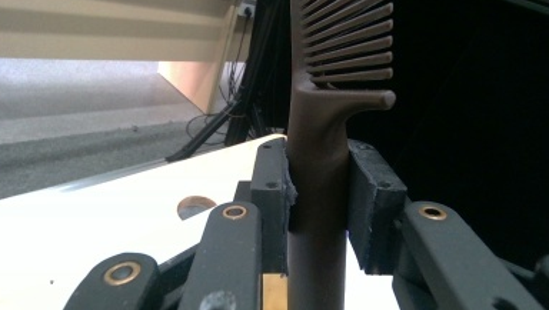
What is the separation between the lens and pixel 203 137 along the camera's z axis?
1526 mm

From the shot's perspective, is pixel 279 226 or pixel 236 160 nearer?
pixel 279 226

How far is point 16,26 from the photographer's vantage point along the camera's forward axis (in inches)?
43.99

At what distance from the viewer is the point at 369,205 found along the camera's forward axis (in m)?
0.081

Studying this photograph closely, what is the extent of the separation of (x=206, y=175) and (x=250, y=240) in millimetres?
359

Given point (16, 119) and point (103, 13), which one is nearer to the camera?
point (103, 13)

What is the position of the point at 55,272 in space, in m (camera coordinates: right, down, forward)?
(-0.180, 0.096, 0.255)

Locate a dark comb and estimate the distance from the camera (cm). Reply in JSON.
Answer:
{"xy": [320, 167], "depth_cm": 9.4}

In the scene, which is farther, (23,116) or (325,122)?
(23,116)

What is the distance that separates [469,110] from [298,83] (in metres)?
1.080

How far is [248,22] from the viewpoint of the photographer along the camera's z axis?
5.714 feet

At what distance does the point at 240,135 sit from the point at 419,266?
155.2 cm

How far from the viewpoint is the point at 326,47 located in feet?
0.297

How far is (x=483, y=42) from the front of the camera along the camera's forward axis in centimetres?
90.6

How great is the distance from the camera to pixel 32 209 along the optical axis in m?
0.295

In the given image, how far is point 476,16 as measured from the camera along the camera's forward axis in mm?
903

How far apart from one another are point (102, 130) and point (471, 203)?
160.1cm

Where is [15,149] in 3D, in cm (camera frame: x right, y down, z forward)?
(-104.2, -2.3, 126.3)
